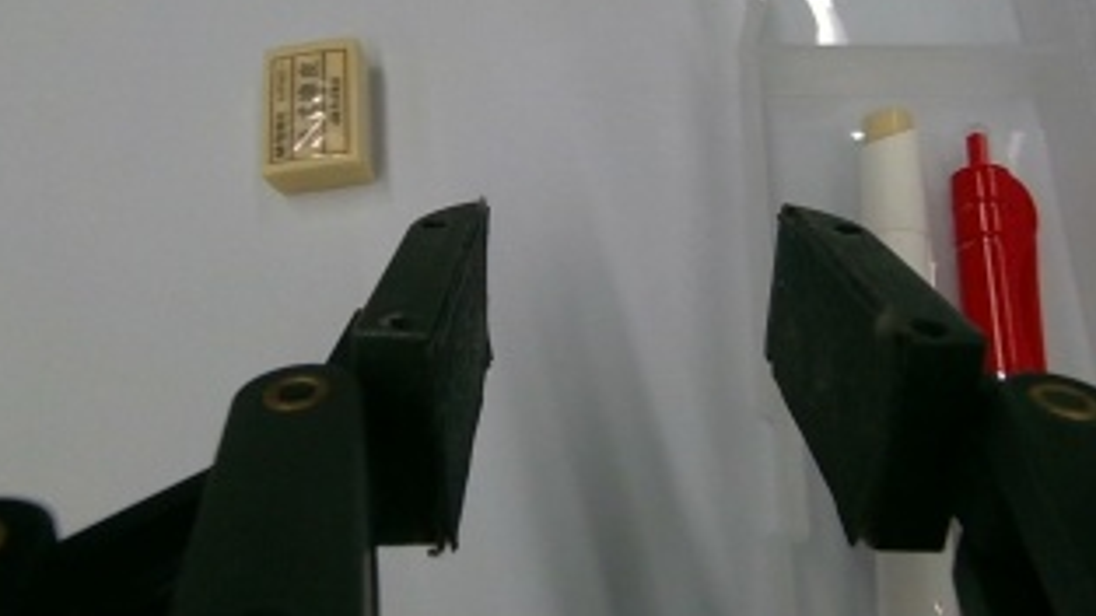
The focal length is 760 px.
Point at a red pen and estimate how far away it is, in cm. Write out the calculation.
Position in the image: (992, 250)
Opposite edges: (958, 257), (1039, 252)
Size in the image = √((1039 - 958)² + (257 - 252)²) = 81 px
Real size ≈ 1.6 cm
Depth = focal length × real size / size in the image = 760 × 1.6 / 81 = 15.0 cm
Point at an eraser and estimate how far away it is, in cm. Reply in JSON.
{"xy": [320, 113], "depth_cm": 17.1}
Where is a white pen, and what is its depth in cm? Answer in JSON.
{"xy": [894, 183], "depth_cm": 15.7}
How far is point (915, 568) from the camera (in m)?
0.124
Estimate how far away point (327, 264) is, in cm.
17.2
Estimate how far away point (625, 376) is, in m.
0.159
